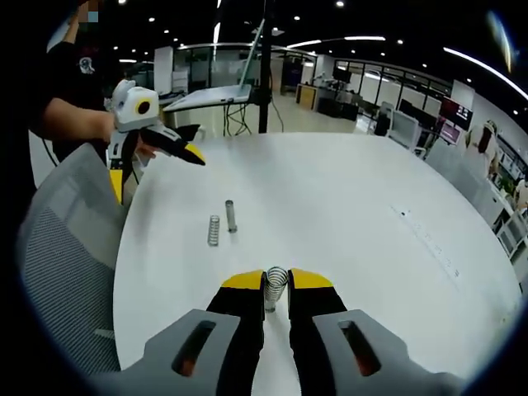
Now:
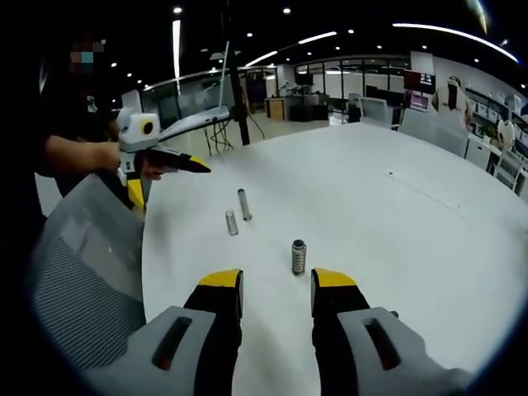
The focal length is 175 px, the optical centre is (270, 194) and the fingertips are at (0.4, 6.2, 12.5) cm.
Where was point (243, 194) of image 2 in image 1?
[231, 206]
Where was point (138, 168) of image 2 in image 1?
[125, 152]
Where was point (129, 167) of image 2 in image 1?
[116, 150]
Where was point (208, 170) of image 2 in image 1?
[202, 163]
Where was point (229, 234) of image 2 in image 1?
[208, 244]
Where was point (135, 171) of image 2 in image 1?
[121, 157]
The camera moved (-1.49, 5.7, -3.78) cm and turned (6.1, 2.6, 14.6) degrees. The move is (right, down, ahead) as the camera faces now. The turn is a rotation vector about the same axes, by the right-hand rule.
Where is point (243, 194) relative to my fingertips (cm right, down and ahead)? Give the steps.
Match in image 1: (231, 206)
Lens distortion: small
With the camera's turn undone = (231, 206) rotated by (-6.1, -2.6, -14.6) degrees = (229, 236)
Disparity in y = 236 - 194 = 42 px
Pixels from centre = 236 - 194 = 42 px
Depth = (focal length × move down - pixels from centre × move ahead) / disparity = (175 × 5.7 - 42 × (-3.78)) / 42 = (997.5 - (-158.76)) / 42 = 1156.26 / 42 = 27.5 cm
Right of the camera = (x - centre x) × depth / focal length = (243 - 270) × 27.5 / 175 = -4.2 cm
Down from the camera = (y - centre y) × depth / focal length = (194 - 194) × 27.5 / 175 = 0.0 cm
From the fingertips = (right, down, depth) - fingertips = (-4.2, 0.0, 27.5) - (0.4, 6.2, 12.5) = (-4.6, -6.2, 15.0) cm
Between the fingers? no
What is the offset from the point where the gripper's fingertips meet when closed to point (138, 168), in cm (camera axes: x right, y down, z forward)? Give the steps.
Match in image 1: (125, 152)
Lens distortion: too large to triangulate
Depth by eye ≈ 21.7 cm
Right of the camera ≈ -21.1 cm
Down from the camera ≈ -4.1 cm
From the fingertips = (right, down, depth) - fingertips = (-21.1, -4.1, 21.7) - (0.4, 6.2, 12.5) = (-21.5, -10.3, 9.2) cm
Between the fingers? no
